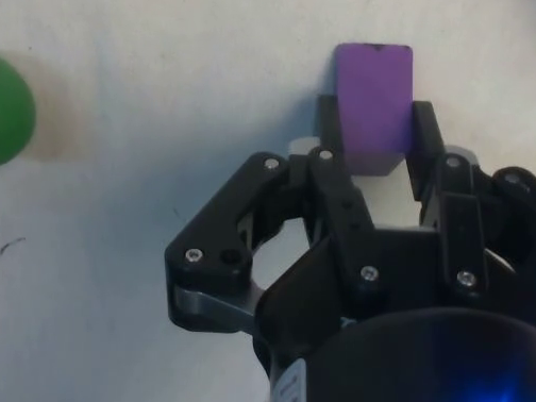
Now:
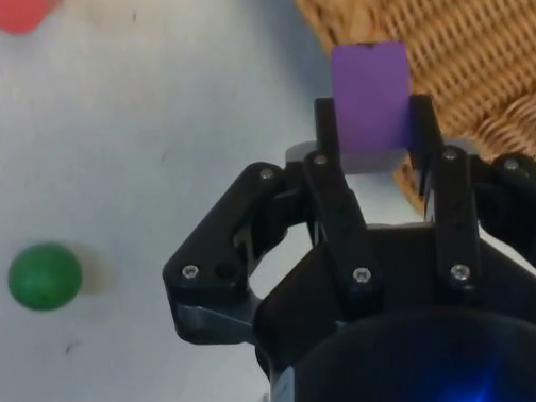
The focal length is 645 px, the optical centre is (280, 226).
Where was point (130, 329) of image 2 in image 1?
[108, 226]
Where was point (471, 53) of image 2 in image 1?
out of view
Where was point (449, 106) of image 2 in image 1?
out of view
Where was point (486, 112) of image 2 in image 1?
out of view
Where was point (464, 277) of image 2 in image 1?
moved
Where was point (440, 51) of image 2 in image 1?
out of view
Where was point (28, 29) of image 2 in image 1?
out of view
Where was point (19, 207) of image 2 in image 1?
out of view
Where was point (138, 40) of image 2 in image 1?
out of view
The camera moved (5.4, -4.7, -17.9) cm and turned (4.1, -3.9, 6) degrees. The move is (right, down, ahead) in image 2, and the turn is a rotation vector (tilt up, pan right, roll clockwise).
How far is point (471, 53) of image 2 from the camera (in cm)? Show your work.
Same point in image 1: out of view, so can't triangulate
Depth by eye ~ 36.7 cm
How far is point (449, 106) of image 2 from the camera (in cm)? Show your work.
Same point in image 1: out of view, so can't triangulate
Depth by eye ~ 38.2 cm
